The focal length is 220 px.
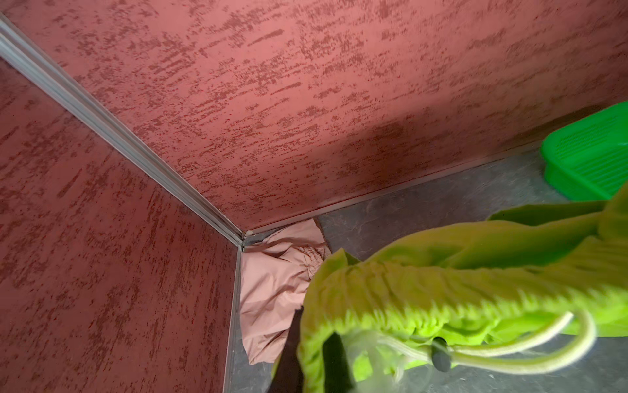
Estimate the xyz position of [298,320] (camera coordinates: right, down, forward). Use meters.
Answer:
(-0.005, 0.045, 0.085)

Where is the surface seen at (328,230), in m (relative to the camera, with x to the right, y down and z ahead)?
(0.052, 0.099, 0.672)

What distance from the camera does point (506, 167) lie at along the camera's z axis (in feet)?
1.957

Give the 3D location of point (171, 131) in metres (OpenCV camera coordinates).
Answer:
(-0.311, -0.132, 0.491)

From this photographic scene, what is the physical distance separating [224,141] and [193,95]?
11.1 centimetres

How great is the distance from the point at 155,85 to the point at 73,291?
351 mm

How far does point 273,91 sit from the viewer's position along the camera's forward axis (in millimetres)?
445

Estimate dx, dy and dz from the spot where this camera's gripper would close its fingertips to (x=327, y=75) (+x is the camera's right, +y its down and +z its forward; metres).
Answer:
(0.032, -0.270, 0.339)

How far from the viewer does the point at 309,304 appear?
0.305 ft

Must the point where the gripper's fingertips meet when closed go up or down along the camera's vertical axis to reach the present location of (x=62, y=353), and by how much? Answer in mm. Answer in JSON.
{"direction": "down", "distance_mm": 158}

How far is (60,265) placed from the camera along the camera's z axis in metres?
0.336

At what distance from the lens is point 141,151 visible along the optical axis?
49.8 centimetres

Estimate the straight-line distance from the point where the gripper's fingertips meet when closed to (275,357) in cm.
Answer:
52.1

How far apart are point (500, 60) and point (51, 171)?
839 millimetres

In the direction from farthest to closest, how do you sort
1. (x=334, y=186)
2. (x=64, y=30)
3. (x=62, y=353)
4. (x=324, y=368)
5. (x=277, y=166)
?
1. (x=334, y=186)
2. (x=277, y=166)
3. (x=64, y=30)
4. (x=62, y=353)
5. (x=324, y=368)

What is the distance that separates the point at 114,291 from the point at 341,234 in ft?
1.681

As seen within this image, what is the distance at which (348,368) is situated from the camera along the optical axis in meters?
0.065

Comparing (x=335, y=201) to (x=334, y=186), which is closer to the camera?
(x=334, y=186)

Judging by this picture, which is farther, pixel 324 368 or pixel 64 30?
pixel 64 30

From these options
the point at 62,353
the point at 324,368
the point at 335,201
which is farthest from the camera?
the point at 335,201

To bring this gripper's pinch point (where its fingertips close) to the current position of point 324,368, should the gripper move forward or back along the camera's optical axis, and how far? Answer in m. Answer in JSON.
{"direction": "back", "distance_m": 0.029}

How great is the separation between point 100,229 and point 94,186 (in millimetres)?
77

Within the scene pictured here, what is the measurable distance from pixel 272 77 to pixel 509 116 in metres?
0.588

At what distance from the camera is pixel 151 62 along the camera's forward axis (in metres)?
0.392

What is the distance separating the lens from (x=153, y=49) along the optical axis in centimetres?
38.0

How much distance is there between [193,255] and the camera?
0.593 meters

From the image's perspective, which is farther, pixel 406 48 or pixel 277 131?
pixel 277 131
